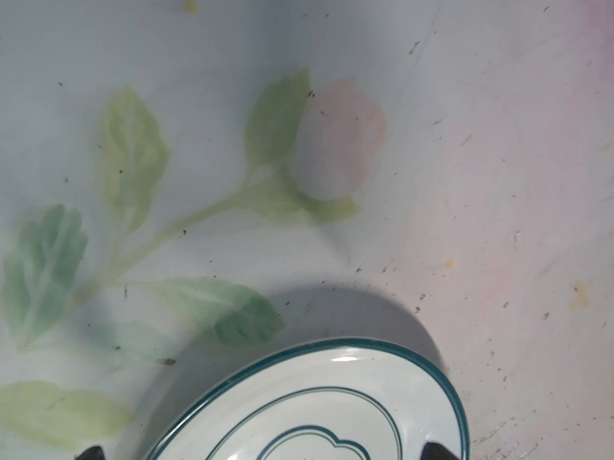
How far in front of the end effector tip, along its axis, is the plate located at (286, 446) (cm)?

around 4.0 cm

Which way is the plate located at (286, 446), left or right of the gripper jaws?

right

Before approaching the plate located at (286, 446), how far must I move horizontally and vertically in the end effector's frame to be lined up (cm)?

1.0 cm to the right; 5.4 cm down

